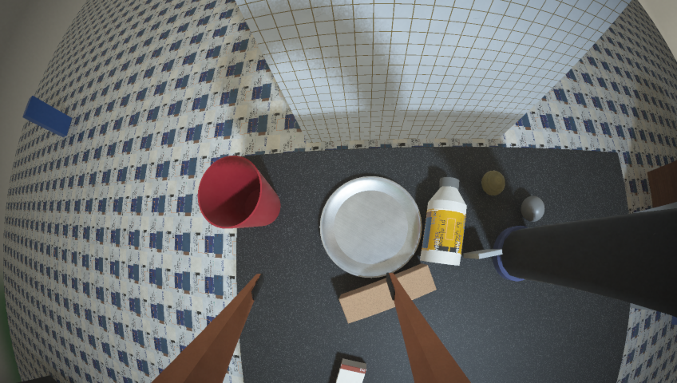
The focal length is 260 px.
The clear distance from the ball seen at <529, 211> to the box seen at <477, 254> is 8.7 centimeters.
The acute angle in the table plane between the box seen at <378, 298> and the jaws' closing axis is 19 deg.
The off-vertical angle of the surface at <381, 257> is 90 deg.
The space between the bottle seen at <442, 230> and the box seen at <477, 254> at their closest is 1.6 centimeters.
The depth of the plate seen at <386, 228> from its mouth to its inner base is 0.9 centimeters.
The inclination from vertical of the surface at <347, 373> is 90 deg.
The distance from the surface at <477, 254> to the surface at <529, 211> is 12.8 centimeters.
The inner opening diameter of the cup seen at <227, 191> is 8.8 centimeters.
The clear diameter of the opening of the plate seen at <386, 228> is 14.8 centimeters.
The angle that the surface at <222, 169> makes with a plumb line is 7 deg.
